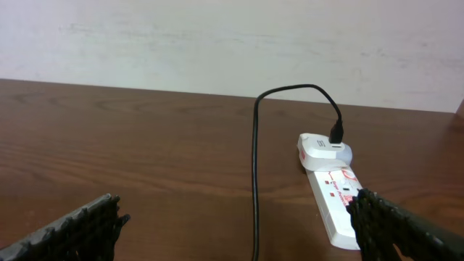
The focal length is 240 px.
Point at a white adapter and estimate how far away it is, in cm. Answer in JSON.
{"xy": [326, 158], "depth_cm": 33.1}
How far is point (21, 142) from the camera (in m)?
0.403
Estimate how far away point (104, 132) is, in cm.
44.1
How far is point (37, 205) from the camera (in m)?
0.294
